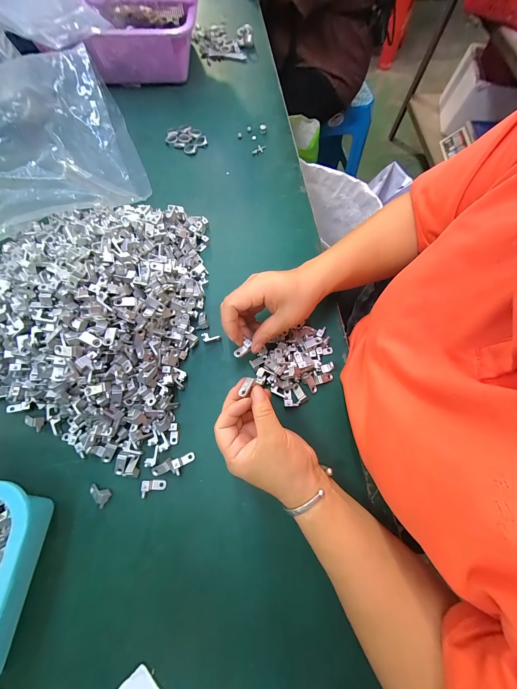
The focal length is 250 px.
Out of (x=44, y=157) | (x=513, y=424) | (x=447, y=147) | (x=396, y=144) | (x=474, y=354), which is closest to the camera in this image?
(x=513, y=424)

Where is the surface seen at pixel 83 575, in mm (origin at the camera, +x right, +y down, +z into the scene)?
(-173, 229, 243)

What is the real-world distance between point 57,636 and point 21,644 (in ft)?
0.104

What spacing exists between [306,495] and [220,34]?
2.735 feet

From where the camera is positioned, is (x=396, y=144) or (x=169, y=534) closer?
(x=169, y=534)

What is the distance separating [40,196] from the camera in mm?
321

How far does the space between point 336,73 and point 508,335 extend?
89.6 cm

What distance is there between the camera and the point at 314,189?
0.566 meters

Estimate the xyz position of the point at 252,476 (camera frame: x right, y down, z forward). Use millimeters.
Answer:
(-5, 118, 221)

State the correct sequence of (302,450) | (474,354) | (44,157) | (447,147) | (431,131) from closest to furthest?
(474,354), (302,450), (44,157), (447,147), (431,131)

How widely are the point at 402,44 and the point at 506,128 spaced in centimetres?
198.8

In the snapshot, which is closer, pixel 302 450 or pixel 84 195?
pixel 302 450

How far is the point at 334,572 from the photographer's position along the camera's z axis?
7.99 inches

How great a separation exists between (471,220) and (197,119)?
494 millimetres

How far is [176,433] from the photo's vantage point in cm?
28.5

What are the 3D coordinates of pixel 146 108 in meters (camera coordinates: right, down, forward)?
(-0.210, -0.442, 0.459)

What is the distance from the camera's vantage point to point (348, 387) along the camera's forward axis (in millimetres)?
288

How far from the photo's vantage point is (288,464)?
0.213m

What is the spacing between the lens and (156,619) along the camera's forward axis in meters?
0.230

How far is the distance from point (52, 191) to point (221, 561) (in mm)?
483

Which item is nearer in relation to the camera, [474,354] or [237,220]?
[474,354]

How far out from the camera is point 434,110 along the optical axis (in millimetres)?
1107

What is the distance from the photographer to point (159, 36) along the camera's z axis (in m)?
0.400
